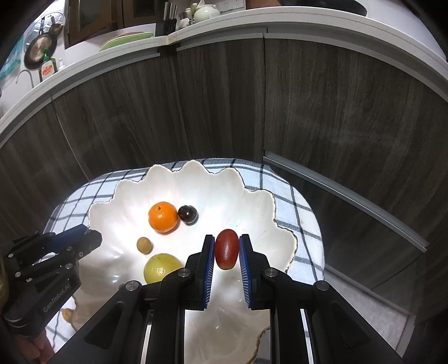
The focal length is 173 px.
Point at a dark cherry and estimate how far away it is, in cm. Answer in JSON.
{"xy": [188, 214], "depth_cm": 23.9}
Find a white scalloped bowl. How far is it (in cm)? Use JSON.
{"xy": [252, 204], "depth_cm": 21.1}
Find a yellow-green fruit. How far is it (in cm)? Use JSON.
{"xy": [161, 267], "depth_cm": 15.7}
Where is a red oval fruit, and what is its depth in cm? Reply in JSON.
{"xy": [226, 252], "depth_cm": 11.2}
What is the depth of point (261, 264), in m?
0.09
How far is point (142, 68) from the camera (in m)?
0.41
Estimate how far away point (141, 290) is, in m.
0.06
